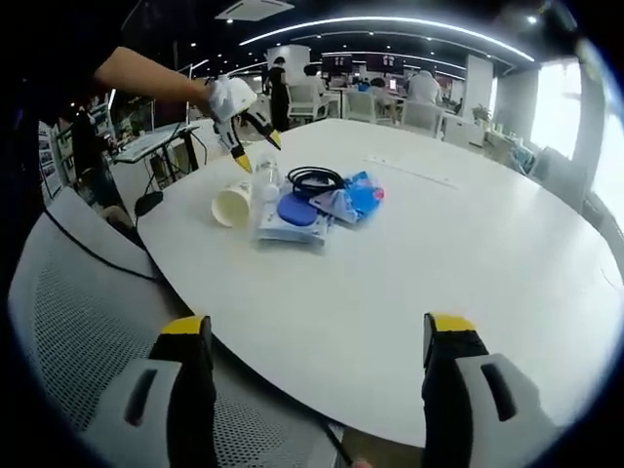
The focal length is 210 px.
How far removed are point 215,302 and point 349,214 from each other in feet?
0.798

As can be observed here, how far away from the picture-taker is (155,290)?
0.241 meters

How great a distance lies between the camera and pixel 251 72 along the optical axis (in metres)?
4.219

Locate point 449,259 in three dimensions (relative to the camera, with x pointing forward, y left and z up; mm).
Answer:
(276, -215, -48)

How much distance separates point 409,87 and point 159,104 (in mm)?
2639

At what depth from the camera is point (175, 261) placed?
0.283 meters

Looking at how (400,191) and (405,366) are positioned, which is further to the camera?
(400,191)

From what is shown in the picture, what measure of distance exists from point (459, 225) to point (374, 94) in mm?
2185

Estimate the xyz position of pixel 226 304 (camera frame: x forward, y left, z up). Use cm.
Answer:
(23.1, 11.2, -9.5)

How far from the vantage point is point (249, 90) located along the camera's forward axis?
0.269 metres

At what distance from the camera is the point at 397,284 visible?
251 millimetres

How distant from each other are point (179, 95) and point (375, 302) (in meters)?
0.476

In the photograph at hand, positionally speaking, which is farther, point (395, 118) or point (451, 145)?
point (395, 118)

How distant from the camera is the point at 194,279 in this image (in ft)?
0.847

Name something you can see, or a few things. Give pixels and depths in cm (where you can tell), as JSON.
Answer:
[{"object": "tabletop", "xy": [487, 244], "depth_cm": 29.4}, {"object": "grey mesh chair", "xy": [68, 322]}]

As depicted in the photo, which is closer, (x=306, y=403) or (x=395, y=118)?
(x=306, y=403)

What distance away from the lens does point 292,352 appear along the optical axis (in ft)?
0.613

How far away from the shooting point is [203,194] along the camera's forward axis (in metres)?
0.452
